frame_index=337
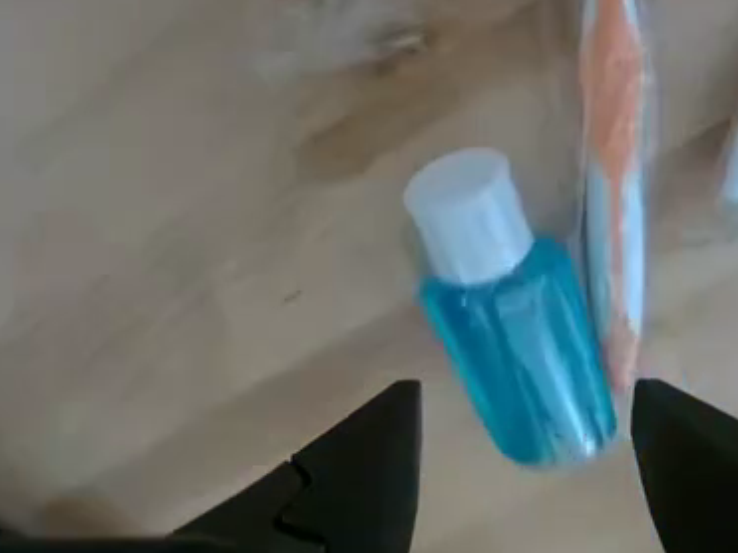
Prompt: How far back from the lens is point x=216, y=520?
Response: 6.4cm from the camera.

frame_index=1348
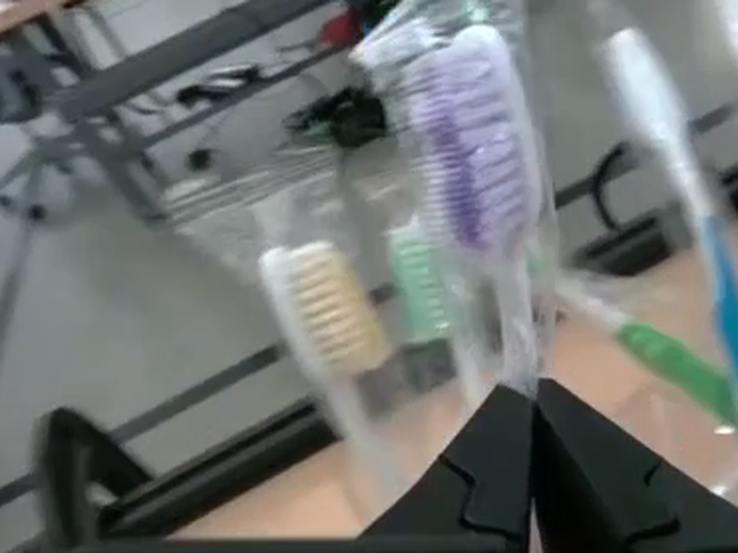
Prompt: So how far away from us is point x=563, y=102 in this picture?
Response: Point x=563, y=102 sits about 209.2cm away.

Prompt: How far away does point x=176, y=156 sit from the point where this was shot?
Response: Point x=176, y=156 sits about 302.5cm away.

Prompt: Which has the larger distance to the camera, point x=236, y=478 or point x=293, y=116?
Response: Point x=293, y=116 sits farther back.

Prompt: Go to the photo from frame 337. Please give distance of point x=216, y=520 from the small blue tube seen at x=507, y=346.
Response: I get 9.9cm.

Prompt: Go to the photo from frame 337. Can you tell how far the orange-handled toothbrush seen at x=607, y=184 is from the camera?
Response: Its depth is about 14.7cm.

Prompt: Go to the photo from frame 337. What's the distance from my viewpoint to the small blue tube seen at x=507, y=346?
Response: That's 15.0cm.

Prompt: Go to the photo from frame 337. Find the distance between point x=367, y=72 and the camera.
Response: Estimated at 13.0cm.

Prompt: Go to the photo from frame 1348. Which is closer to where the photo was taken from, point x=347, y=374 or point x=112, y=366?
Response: The nearer one is point x=347, y=374.

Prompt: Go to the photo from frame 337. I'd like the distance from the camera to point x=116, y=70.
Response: I'd estimate 12.8cm.

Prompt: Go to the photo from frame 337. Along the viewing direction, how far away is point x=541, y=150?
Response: It's roughly 14.2cm from the lens.

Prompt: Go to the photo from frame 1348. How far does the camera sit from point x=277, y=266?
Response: The depth is 13.1cm.

